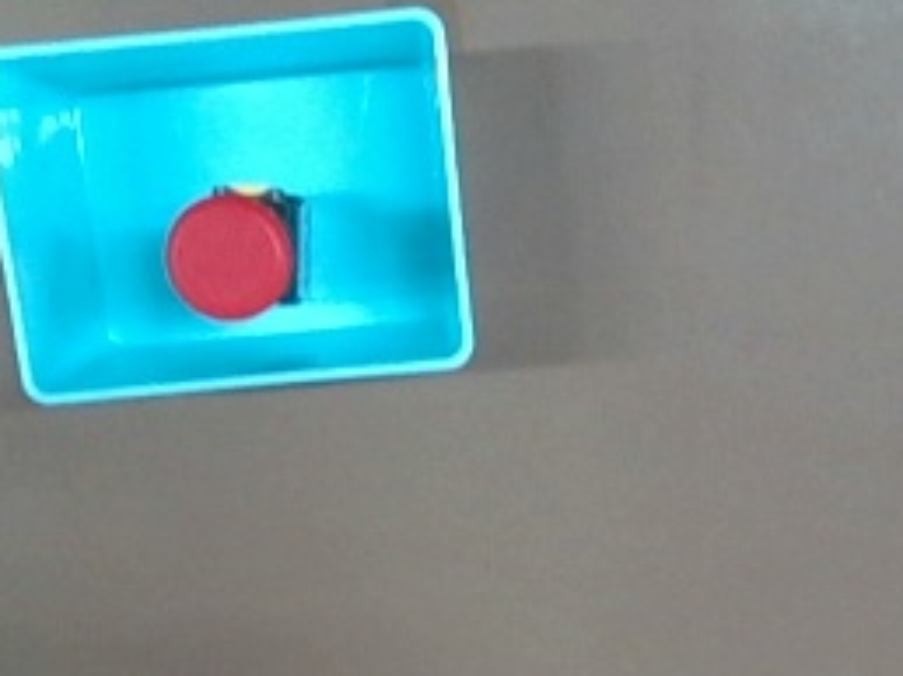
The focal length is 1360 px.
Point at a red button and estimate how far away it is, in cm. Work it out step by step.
Position in the image: (232, 253)
Endpoints: (231, 194), (231, 320)
Apparent span = 320 − 194 = 126 px
True span ≈ 3.8 cm
Depth = focal length × true span ÷ apparent span = 1360 × 3.8 ÷ 126 = 41.0 cm
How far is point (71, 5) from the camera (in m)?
0.466
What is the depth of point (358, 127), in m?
0.477
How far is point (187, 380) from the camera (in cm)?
43.4
